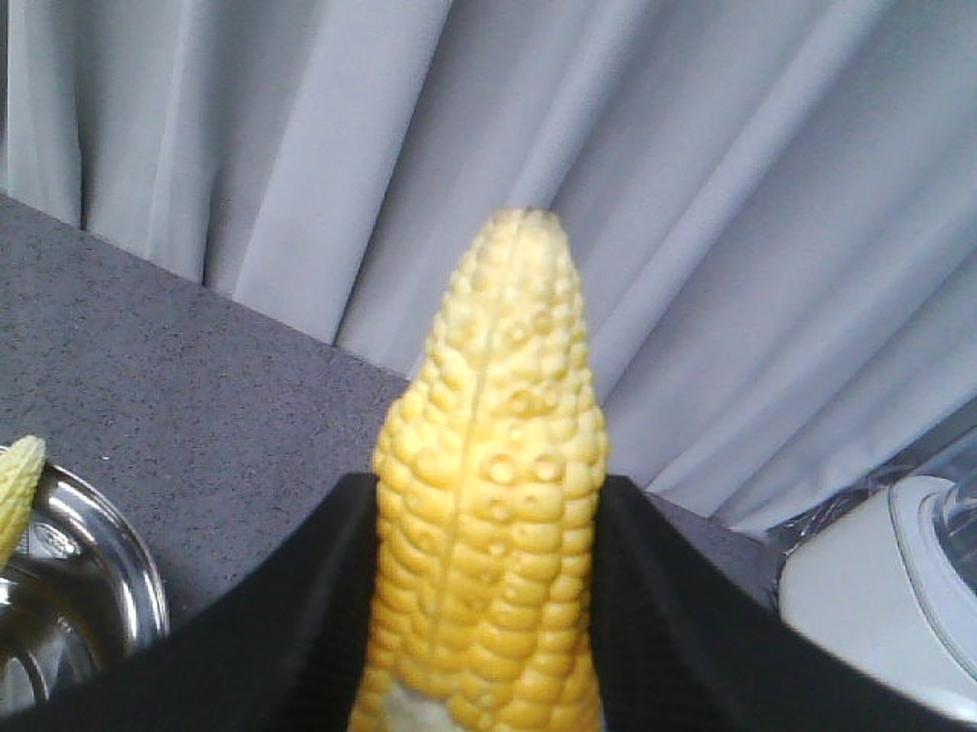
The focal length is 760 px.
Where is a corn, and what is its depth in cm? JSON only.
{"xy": [490, 458], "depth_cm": 10.4}
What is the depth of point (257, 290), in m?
0.683
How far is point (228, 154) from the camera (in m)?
0.608
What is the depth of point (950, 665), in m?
0.510
